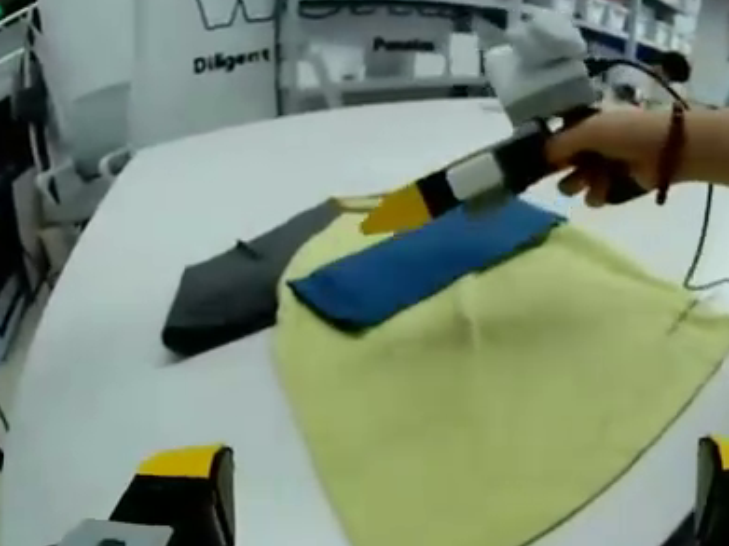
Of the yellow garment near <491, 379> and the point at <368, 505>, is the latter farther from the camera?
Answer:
no
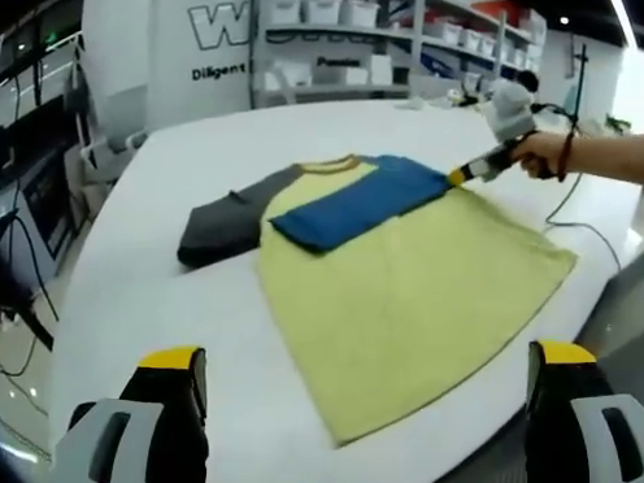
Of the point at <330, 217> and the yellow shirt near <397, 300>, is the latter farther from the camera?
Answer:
no
